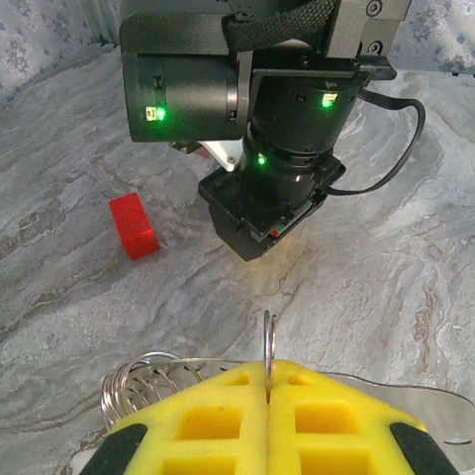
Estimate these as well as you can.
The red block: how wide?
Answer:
3.0 centimeters
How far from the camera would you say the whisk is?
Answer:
26.0 centimeters
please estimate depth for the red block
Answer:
36.0 centimeters
